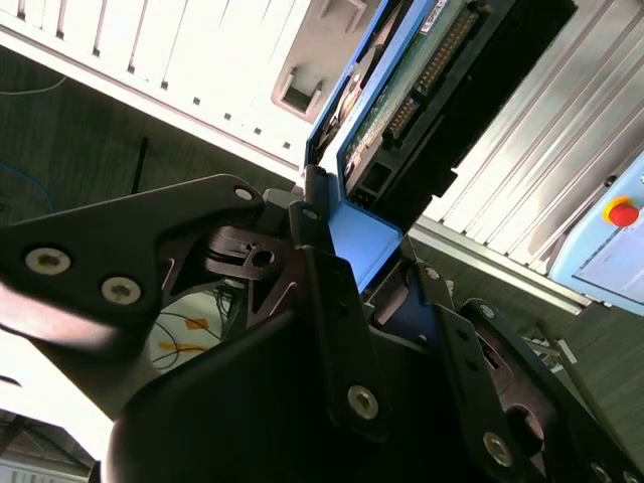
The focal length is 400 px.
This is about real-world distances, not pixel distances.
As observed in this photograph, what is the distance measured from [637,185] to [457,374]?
1.765 feet

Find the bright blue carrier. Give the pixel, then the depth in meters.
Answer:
(362, 236), 0.136 meters

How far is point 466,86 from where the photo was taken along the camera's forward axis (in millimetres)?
114

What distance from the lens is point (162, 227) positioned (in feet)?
0.280

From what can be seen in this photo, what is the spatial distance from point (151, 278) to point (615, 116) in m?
0.586

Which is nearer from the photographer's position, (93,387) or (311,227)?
(93,387)

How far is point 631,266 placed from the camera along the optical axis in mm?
553

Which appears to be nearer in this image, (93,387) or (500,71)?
(93,387)

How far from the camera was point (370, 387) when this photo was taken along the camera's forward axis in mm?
71

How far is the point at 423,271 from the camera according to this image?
12.9 cm

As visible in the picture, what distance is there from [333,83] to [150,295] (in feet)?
1.405

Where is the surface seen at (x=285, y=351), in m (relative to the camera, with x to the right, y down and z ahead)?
(-0.007, 0.022, 0.077)

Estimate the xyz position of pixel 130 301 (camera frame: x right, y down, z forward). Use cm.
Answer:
(-3.2, 1.1, 6.7)

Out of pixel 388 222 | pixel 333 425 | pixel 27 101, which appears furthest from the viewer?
pixel 27 101

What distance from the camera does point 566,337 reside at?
1.789 m

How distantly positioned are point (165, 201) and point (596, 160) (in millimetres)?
578

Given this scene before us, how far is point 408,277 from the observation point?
0.429ft

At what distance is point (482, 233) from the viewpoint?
56.7cm
